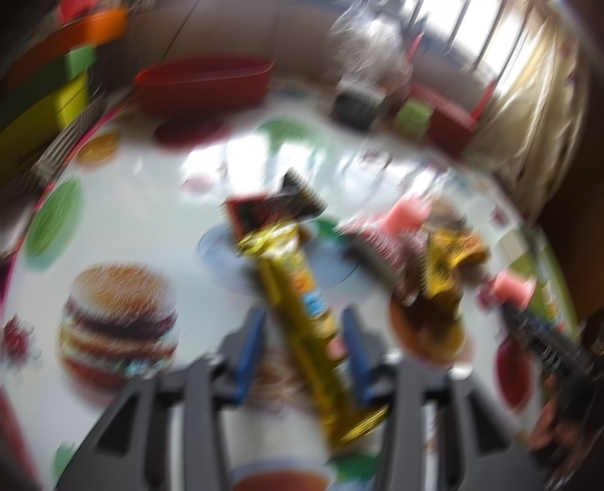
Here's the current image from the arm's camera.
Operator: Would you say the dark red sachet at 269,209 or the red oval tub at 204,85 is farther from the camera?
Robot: The red oval tub.
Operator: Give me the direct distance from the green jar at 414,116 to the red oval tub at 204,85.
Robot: 32.3 centimeters.
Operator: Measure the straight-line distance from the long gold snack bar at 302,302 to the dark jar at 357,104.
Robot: 29.7 centimeters.
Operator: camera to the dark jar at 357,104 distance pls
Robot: 27.4 centimeters.
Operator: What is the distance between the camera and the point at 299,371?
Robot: 11.7 centimeters.
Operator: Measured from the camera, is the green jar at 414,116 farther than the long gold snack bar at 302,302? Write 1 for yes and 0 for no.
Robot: 1
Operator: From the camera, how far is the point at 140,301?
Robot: 11.5 centimeters.
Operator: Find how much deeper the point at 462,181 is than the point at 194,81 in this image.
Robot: 10.7 centimeters.
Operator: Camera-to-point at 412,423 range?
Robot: 4.4 centimeters.
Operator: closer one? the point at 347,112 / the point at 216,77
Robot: The point at 216,77.
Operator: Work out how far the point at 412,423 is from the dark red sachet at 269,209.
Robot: 13.8 centimeters.
